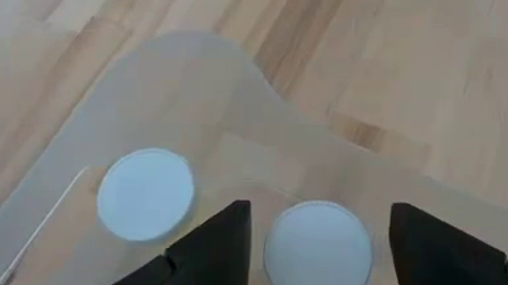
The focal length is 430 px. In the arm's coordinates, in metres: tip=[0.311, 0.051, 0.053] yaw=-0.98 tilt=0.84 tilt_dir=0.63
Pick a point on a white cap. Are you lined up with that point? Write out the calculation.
White cap: at (318, 248)
Going straight down, the gripper lands at: (327, 227)
Offset right in the picture ≈ -0.003 m
Offset up in the picture ≈ -0.010 m
Picture right, in the arm's axes = (cos(yaw), sin(yaw)) = (cos(-0.98), sin(-0.98)) = (0.557, -0.830)
Picture up, in the arm's axes = (-sin(yaw), cos(yaw)) = (0.830, 0.557)
Move = offset right × picture right + offset up × picture up = -0.003 × (0.557, -0.830) + (-0.010) × (0.830, 0.557) = (-0.010, -0.003) m
New position = tip + move = (0.311, 0.051) + (-0.010, -0.003) = (0.301, 0.048) m
Length of the move = √((-0.010)² + (-0.003)²) = 0.010 m
Lined up (within 0.02 m)? 0.010 < 0.02, so yes
